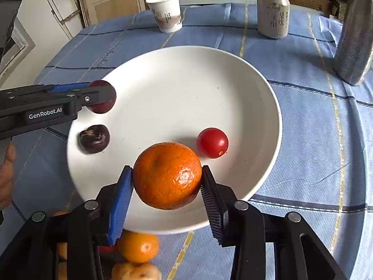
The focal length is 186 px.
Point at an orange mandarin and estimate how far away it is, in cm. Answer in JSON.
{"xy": [167, 175], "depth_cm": 9.9}
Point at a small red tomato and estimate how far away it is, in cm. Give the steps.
Location: (212, 143)
Opposite edges: (196, 143), (228, 143)
Apparent span = 228 - 196 = 32 px
Actual span ≈ 3.1 cm
Depth = focal length * actual span / apparent span = 186 * 3.1 / 32 = 18.0 cm
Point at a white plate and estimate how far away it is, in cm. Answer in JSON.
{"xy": [183, 86], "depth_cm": 25.6}
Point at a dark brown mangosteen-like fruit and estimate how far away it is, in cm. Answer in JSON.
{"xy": [94, 138], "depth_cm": 21.1}
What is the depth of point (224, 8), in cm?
37.7
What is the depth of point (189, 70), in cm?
26.6
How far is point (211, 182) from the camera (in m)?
0.095
